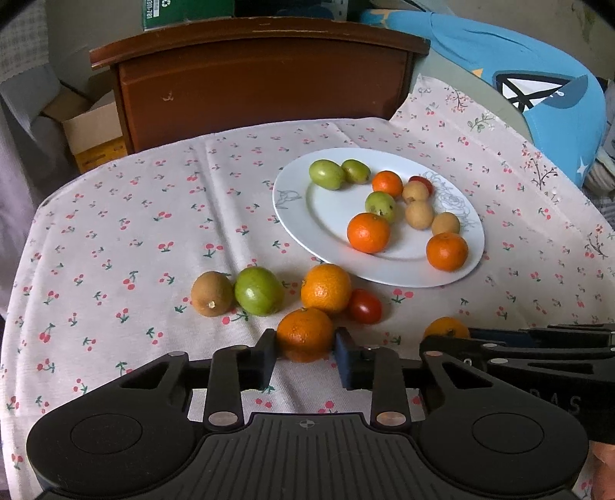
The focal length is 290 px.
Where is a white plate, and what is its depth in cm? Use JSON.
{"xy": [314, 215], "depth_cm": 24.2}
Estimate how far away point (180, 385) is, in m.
0.081
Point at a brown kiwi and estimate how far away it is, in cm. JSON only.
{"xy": [212, 294], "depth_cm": 16.3}
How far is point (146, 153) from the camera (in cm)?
31.2
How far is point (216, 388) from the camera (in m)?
0.073
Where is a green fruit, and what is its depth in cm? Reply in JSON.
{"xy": [259, 292], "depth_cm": 16.6}
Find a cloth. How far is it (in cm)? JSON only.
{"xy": [118, 247], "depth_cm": 21.1}
